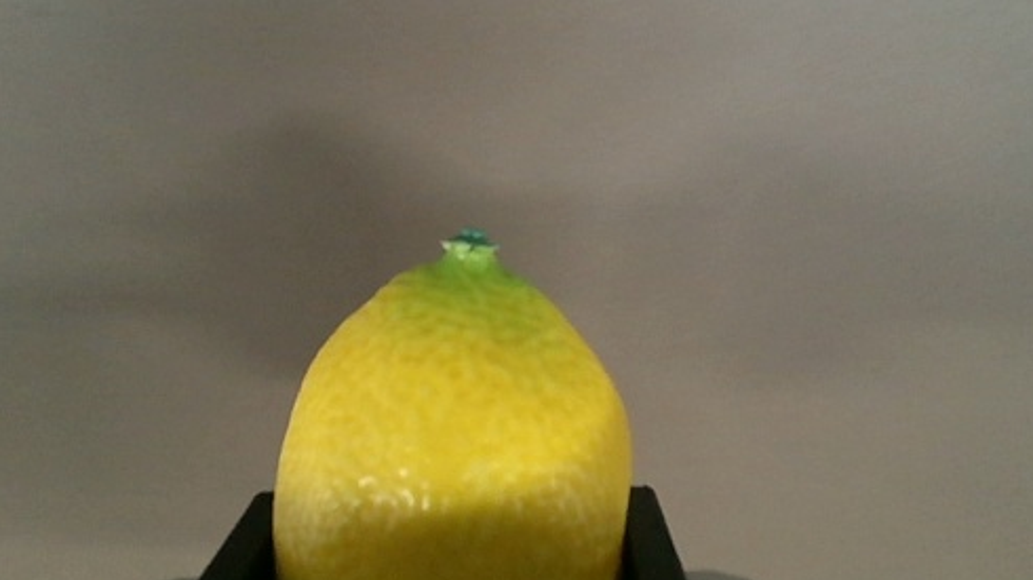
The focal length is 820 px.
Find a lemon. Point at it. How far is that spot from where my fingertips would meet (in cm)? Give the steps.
Where the fingertips would meet: at (455, 519), depth ~ 16.4 cm
Lemon: at (454, 477), depth ~ 11.9 cm
Forward = object depth - fingertip depth = 11.9 - 16.4 = -4.5 cm
Right of the fingertips ~ 0.3 cm
Down from the fingertips ~ -2.2 cm
Distance = sqrt(forward**2 + right**2 + down**2) = sqrt((-4.5)**2 + 0.3**2 + (-2.2)**2) = 5.0 cm
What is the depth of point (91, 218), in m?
0.261
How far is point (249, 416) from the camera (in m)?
0.294
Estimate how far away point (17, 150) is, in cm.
25.1
